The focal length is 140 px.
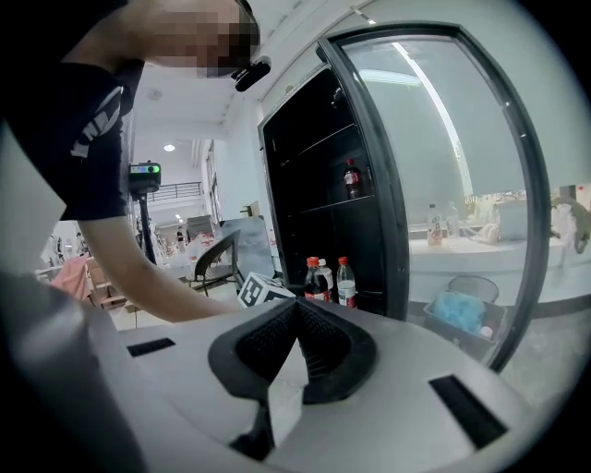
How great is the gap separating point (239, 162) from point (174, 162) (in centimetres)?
584.4

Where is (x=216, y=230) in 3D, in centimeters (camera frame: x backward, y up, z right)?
(-149.6, 1.2, -95.4)

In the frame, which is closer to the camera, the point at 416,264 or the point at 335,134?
the point at 335,134

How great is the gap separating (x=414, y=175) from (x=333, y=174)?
535 millimetres

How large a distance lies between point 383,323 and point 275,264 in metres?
1.760

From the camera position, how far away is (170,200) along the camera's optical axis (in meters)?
5.177

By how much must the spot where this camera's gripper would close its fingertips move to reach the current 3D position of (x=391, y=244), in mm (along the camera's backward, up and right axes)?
(-70, 35, 142)

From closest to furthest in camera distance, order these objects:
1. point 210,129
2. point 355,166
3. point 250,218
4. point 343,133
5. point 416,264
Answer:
1. point 343,133
2. point 355,166
3. point 416,264
4. point 250,218
5. point 210,129

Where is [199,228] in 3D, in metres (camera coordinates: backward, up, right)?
(-2.600, 0.062, -2.107)

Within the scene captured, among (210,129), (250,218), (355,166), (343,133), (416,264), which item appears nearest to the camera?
(343,133)

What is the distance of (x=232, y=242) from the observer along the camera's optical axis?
97.0 cm

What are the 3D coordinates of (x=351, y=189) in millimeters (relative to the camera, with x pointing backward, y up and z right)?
(-450, 144, 185)

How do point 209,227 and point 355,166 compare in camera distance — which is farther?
point 209,227

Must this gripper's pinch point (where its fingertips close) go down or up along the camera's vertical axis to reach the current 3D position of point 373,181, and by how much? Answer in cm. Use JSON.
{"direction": "up", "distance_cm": 12.3}

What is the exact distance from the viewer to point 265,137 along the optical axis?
1.495 ft

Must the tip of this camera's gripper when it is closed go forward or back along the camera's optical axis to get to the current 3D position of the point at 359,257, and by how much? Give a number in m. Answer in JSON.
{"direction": "forward", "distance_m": 0.492}

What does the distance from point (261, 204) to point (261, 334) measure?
1.745 meters

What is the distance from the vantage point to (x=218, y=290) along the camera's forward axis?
162.5 cm

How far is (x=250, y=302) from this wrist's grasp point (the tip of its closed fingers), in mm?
160

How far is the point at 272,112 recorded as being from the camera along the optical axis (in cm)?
39.1

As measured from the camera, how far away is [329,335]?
0.237ft

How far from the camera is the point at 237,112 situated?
191.5 centimetres

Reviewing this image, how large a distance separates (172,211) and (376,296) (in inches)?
314.76

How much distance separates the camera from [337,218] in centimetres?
64.4

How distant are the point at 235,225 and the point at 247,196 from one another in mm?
719

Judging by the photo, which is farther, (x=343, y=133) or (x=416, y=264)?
(x=416, y=264)

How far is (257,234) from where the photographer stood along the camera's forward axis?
64.48 inches
